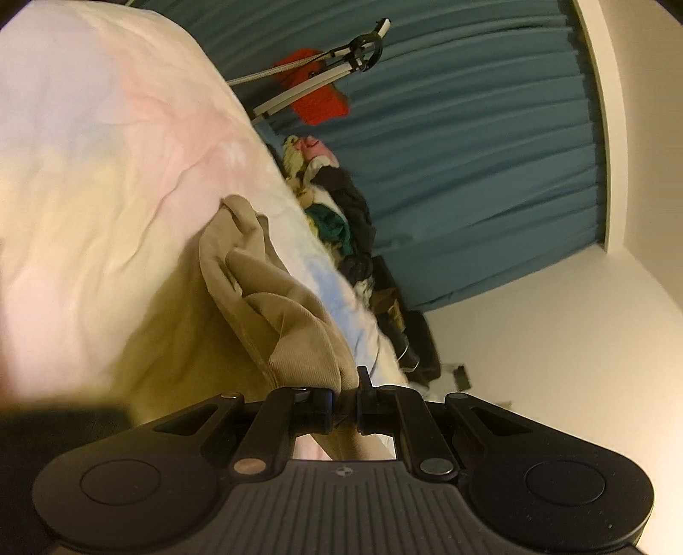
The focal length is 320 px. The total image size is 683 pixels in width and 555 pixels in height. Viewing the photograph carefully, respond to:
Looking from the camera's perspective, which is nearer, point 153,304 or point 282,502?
point 282,502

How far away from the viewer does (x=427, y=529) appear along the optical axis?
4.2cm

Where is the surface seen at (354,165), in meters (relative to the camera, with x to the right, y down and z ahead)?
(0.044, -0.716, 1.651)

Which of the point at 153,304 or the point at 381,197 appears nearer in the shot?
the point at 153,304

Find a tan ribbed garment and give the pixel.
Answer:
(273,299)

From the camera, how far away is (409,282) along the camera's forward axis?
219.6 cm

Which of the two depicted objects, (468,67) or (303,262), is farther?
(468,67)

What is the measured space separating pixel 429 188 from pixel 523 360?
1.204 meters

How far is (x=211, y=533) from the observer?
39 mm

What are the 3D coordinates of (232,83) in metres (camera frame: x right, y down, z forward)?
(-0.411, -0.768, 0.901)

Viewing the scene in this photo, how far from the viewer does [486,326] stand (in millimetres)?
2037

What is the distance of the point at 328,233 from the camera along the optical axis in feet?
4.511

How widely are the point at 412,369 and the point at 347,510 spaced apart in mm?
1663

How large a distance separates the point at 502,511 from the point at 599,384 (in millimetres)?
1996

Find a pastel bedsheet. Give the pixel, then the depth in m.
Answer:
[107, 162], 0.219 m

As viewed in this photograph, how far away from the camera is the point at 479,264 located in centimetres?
209.5

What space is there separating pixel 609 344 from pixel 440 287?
1.296 meters

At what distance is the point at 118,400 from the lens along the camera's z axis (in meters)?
0.189

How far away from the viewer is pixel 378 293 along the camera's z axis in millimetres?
1937
